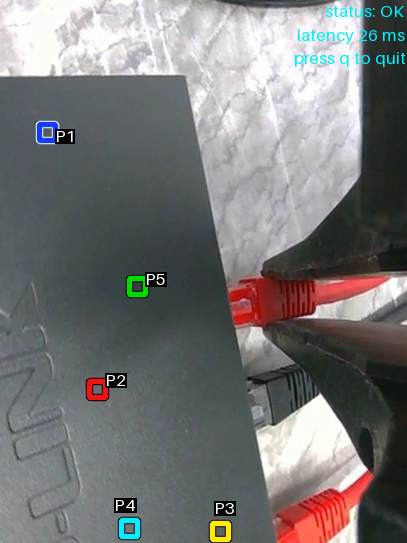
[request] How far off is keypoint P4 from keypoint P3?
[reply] 0.9 inches
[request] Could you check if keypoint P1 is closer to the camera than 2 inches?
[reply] nope
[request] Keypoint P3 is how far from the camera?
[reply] 4.6 inches
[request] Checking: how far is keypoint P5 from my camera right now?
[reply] 4.3 inches
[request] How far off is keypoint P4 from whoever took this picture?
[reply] 4.2 inches
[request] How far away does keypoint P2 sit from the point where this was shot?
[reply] 4.1 inches
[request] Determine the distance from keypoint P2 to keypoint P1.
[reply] 2.1 inches
